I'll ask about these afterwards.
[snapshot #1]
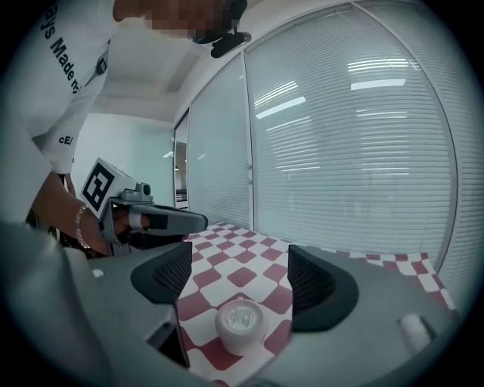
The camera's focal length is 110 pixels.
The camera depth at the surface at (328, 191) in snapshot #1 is 48.6 cm.
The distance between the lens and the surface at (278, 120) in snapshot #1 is 63.8 cm.
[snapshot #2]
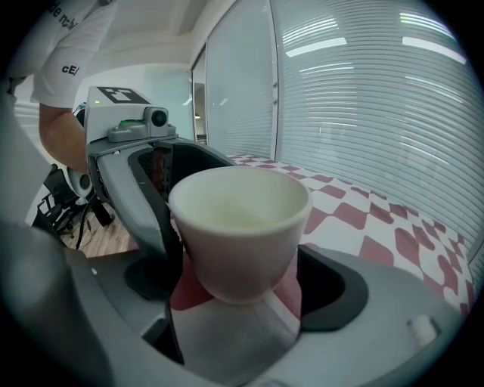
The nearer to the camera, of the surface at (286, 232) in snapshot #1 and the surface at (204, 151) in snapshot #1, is the surface at (286, 232) in snapshot #1.
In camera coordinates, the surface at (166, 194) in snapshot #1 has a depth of 245.7 cm.
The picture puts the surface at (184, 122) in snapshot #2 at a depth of 223.0 cm.
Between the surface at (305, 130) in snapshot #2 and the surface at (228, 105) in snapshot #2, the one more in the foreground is the surface at (305, 130) in snapshot #2.
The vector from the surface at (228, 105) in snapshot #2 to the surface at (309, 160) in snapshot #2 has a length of 94.1 cm.
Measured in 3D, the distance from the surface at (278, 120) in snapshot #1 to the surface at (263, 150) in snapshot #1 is 21.8 cm.
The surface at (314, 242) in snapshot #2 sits 16.0 cm from the camera.
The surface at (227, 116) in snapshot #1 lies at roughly 97.1 cm from the camera.
